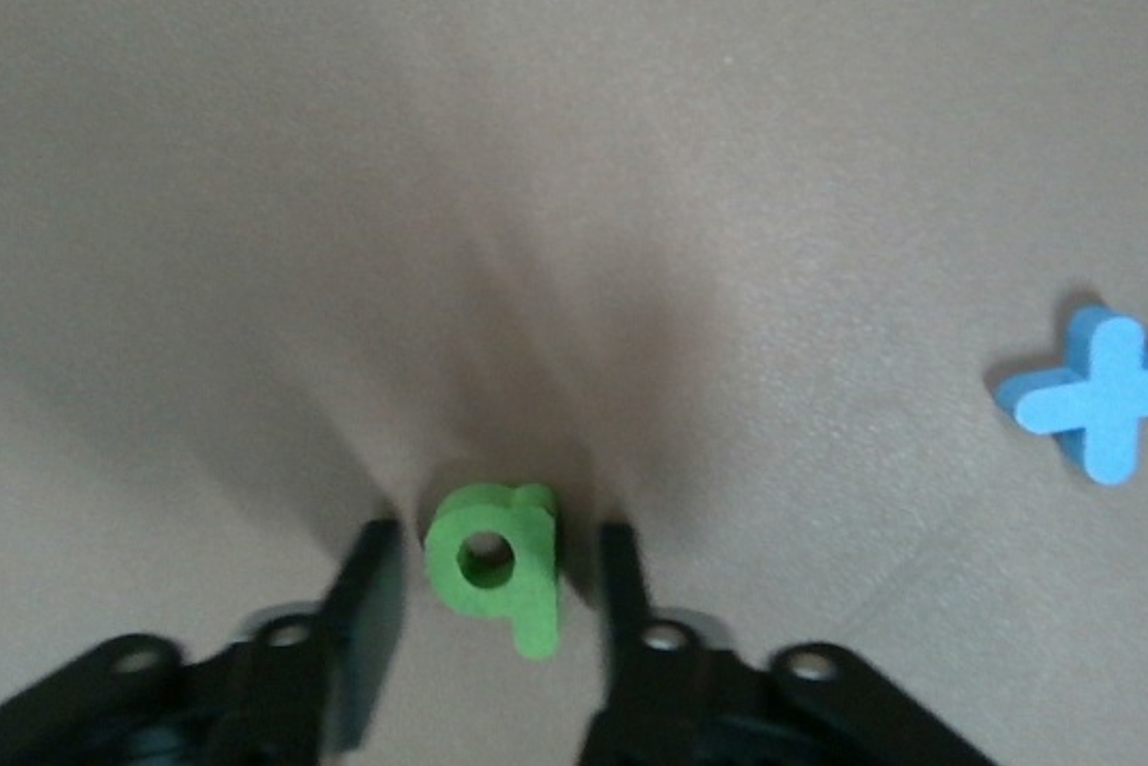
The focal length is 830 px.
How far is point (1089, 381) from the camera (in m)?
0.14
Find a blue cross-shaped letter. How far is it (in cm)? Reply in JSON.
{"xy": [1091, 401], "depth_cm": 13.7}
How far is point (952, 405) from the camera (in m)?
0.14
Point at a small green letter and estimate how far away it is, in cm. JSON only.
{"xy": [492, 533], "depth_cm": 15.4}
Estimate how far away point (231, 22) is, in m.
0.13
